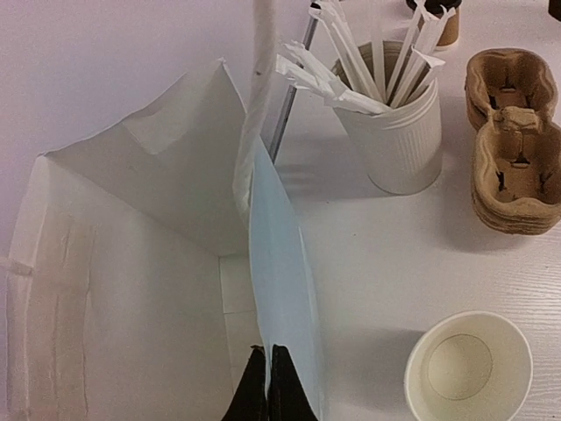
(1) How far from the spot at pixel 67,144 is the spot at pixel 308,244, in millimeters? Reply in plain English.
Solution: Roughly 307 millimetres.
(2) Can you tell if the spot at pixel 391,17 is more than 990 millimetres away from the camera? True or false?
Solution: False.
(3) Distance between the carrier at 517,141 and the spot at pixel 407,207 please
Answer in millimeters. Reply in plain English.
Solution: ~154 millimetres
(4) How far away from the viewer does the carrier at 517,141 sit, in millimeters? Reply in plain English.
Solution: Around 226 millimetres.
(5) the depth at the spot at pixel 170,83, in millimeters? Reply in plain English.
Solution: About 336 millimetres from the camera.
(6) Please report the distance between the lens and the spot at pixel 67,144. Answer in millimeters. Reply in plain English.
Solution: 238 millimetres.
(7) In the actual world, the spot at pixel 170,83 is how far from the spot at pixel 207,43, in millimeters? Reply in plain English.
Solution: Looks like 97 millimetres.
